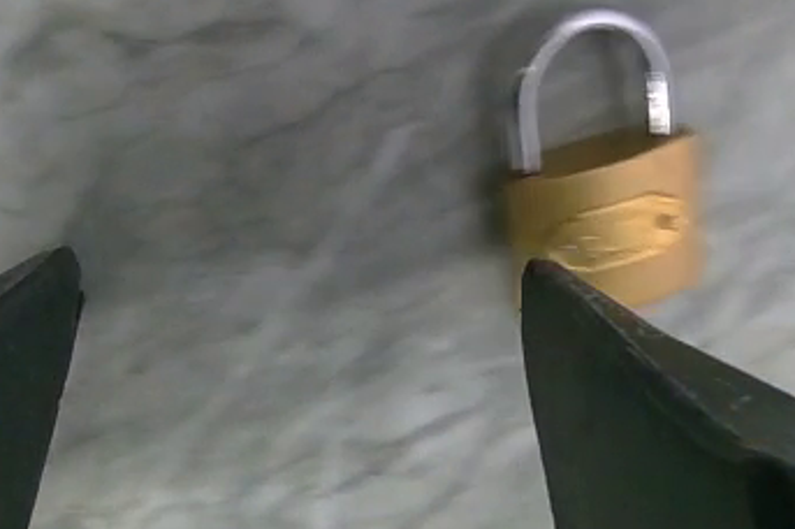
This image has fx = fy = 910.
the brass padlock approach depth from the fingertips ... 1.7 centimetres
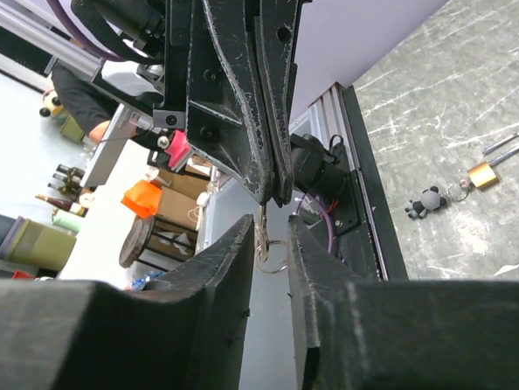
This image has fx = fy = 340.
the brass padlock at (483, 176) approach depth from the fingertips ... 19.9 centimetres
